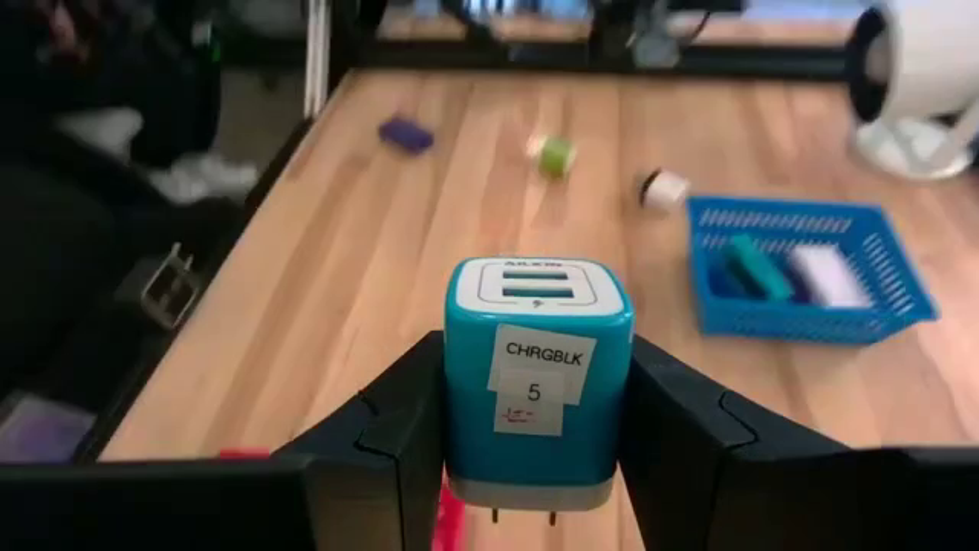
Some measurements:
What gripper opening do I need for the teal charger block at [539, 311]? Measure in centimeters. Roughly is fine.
3 cm
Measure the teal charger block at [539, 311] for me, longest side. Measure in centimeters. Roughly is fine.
5 cm
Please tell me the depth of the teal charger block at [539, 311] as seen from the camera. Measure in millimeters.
83 mm
